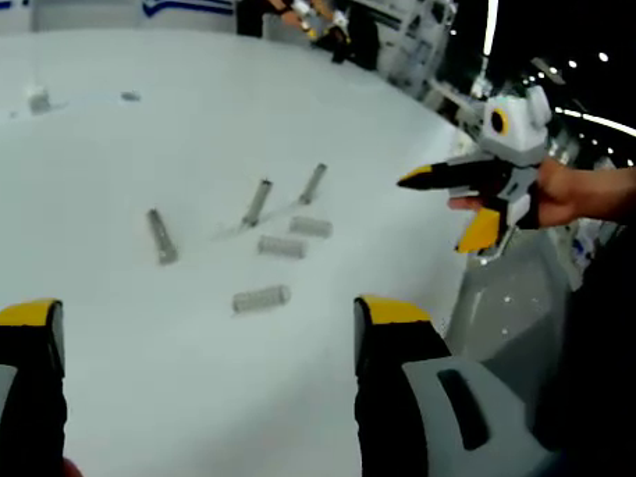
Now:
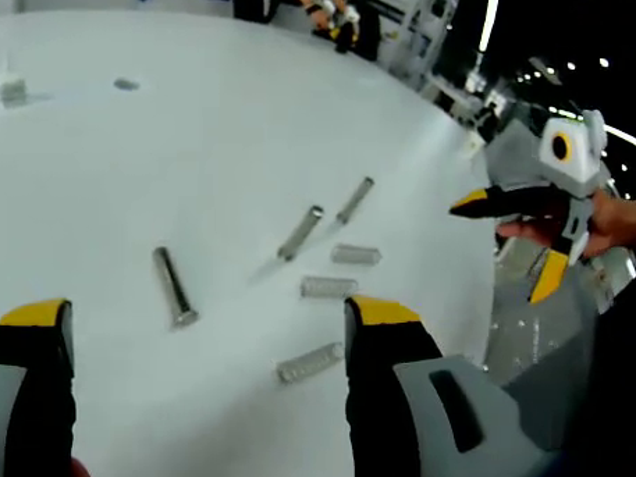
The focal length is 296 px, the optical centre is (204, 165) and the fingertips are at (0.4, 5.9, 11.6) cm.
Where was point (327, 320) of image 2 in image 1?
[279, 269]
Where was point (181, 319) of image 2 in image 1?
[164, 257]
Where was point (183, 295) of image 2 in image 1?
[166, 241]
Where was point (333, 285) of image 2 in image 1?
[286, 245]
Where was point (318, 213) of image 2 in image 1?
[266, 185]
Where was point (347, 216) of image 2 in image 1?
[309, 197]
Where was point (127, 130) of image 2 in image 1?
[132, 129]
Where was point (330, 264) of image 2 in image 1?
[287, 231]
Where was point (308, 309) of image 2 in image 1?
[264, 260]
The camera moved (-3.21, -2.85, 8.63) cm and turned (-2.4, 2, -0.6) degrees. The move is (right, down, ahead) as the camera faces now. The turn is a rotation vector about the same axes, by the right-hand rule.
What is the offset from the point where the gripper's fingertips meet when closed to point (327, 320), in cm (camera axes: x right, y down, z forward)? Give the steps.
In image 1: (279, 269)
Lens distortion: too large to triangulate
Depth by eye ~ 19.6 cm
Right of the camera ~ 9.7 cm
Down from the camera ~ 12.3 cm
Offset = (right, down, depth) - fingertips = (9.7, 12.3, 19.6) - (0.4, 5.9, 11.6) = (9.3, 6.4, 8.0) cm
Would the fingertips close on that exact spot? no
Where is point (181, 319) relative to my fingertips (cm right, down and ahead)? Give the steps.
In image 1: (164, 257)
Lens distortion: too large to triangulate
Depth by eye ~ 17.1 cm
Right of the camera ~ -1.5 cm
Down from the camera ~ 9.9 cm
Offset = (right, down, depth) - fingertips = (-1.5, 9.9, 17.1) - (0.4, 5.9, 11.6) = (-1.9, 4.0, 5.5) cm
Would the fingertips close on that exact spot? no
